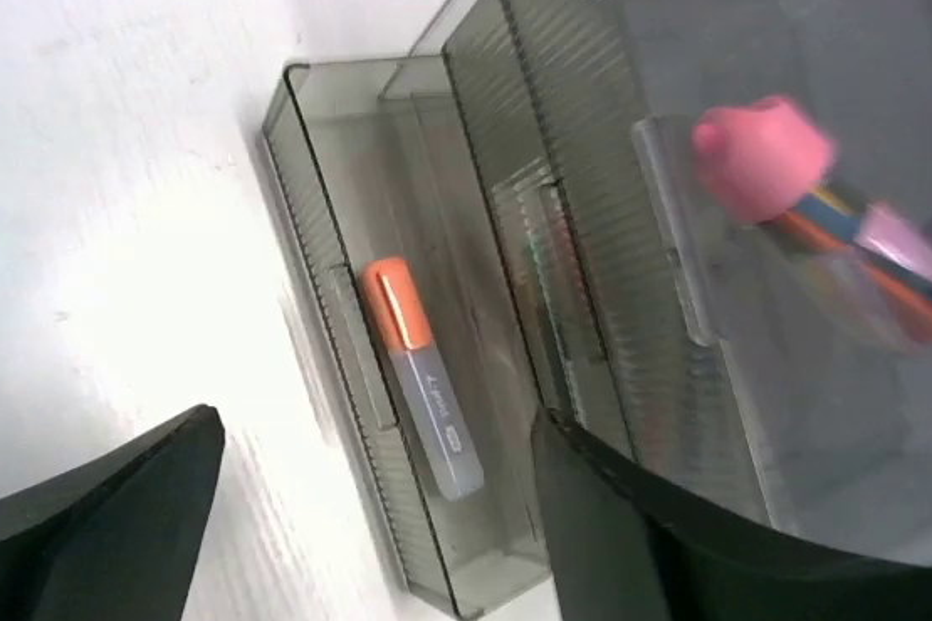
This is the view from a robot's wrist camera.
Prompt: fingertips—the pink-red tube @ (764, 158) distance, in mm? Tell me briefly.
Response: The gap between the jaw tips and the pink-red tube @ (764, 158) is about 186 mm.

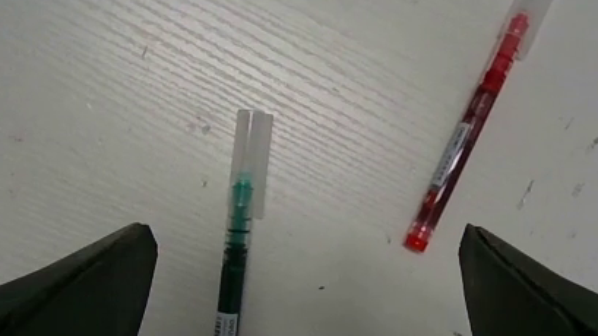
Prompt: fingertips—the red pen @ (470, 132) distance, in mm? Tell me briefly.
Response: The gap between the jaw tips and the red pen @ (470, 132) is about 126 mm.

